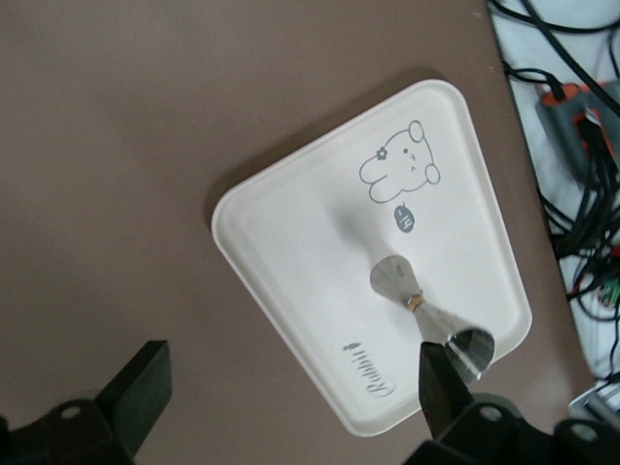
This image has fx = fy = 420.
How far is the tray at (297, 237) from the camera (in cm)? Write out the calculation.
Physical span ≈ 22.3 cm
Edge pixels: (276, 328), (497, 201)
Apparent span = √((497 - 276)² + (328 - 201)²) = 255 px
Depth = focal length × physical span / apparent span = 420 × 22.3 / 255 = 36.7 cm
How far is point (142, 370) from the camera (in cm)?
12.9
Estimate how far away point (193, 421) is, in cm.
37.8
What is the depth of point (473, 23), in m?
0.321
